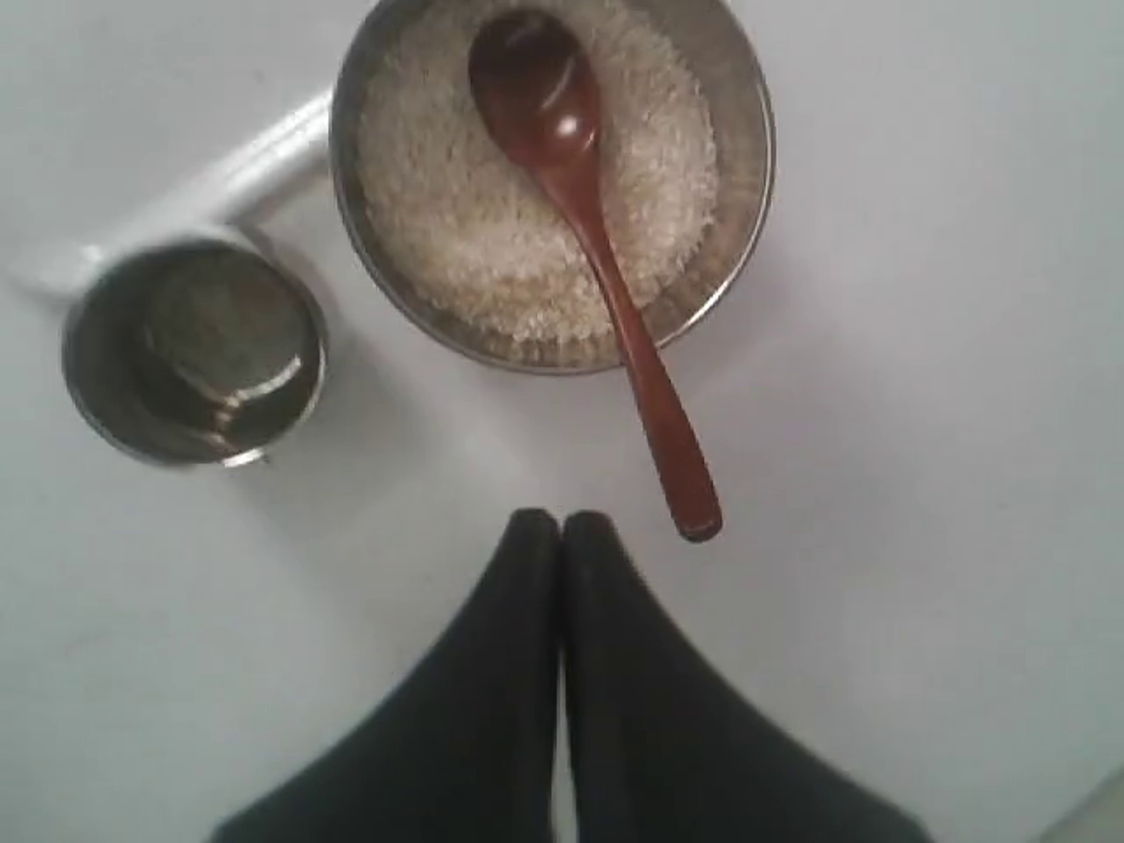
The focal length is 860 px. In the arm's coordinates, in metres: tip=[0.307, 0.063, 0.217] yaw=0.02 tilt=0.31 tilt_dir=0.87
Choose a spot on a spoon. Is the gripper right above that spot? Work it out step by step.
Spoon: at (536, 92)
Going straight down, the gripper lands at: (432, 400)
Error right in the image ≈ 0.028 m
Error up in the image ≈ 0.102 m
Image right, in the arm's axes = (cos(yaw), sin(yaw)) = (cos(0.02), sin(0.02)) = (1.000, 0.020)
Image up, in the arm's axes = (-sin(yaw), cos(yaw)) = (-0.020, 1.000)
Move = error right × image right + error up × image up = 0.028 × (1.000, 0.020) + 0.102 × (-0.020, 1.000) = (0.026, 0.103) m
Goal = tip + move = (0.307, 0.063) + (0.026, 0.103) = (0.333, 0.166) m
Length of the move = √(0.026² + 0.103²) = 0.106 m
Lined up (within 0.02 m)? 0.106 ≥ 0.02, so no
